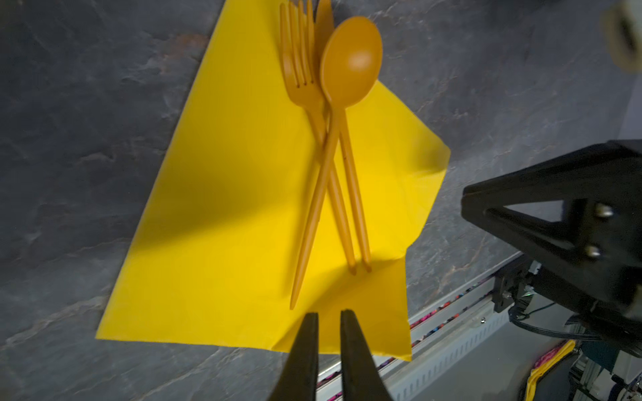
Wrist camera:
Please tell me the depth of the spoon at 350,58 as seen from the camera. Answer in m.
0.131 m
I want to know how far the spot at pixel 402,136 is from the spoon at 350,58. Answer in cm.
7.6 cm
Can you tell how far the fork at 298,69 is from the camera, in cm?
13.1 cm
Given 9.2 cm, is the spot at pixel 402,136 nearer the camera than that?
no
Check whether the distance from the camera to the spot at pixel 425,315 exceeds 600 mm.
no
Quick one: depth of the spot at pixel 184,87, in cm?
11.5 cm
